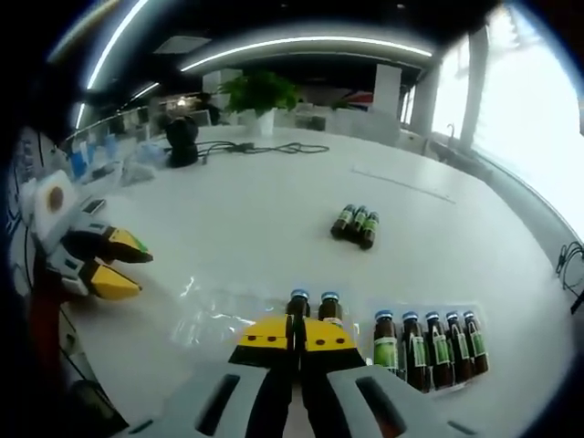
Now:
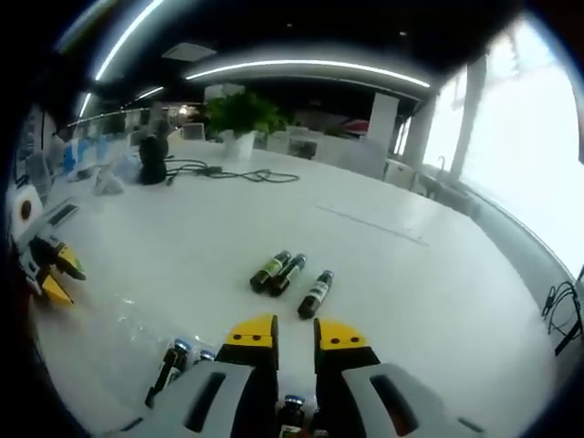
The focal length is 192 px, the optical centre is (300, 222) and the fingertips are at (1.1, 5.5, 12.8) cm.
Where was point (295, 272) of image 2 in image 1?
[363, 218]
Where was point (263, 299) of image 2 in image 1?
[343, 245]
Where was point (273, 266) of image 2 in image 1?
[346, 216]
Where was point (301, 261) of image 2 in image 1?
[364, 210]
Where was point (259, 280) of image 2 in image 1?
[341, 227]
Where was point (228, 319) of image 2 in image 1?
[316, 271]
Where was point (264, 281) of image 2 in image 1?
[344, 227]
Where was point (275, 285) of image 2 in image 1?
[352, 229]
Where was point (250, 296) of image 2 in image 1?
[332, 244]
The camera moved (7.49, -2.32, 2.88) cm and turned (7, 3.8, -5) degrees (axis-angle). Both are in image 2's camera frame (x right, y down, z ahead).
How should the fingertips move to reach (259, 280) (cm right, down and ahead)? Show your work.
Match in image 1: (341, 227)
Lens distortion: small
Without the rotation = (341, 227) rotated by (-7, -3.8, 5) degrees = (327, 253)
Disparity in x = 327 - 259 = 68 px
Pixels from centre = 327 - 300 = 27 px
Depth = (focal length * move right - pixels from centre * move ahead) / disparity = (192 * 7.49 - 27 * 2.88) / 68 = (1438.08 - 77.76) / 68 = 1360.32 / 68 = 20.0 cm
Right of the camera ~ -4.5 cm
Down from the camera ~ 6.3 cm
Offset = (right, down, depth) - fingertips = (-4.5, 6.3, 20.0) - (1.1, 5.5, 12.8) = (-5.6, 0.8, 7.2) cm
Between the fingers? no
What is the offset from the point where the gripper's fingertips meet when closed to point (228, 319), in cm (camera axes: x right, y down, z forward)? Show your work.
Match in image 1: (316, 271)
Lens distortion: too large to triangulate
Depth ~ 15.8 cm
Right of the camera ~ -6.9 cm
Down from the camera ~ 9.3 cm
Offset = (right, down, depth) - fingertips = (-6.9, 9.3, 15.8) - (1.1, 5.5, 12.8) = (-8.0, 3.8, 3.0) cm
Between the fingers? no
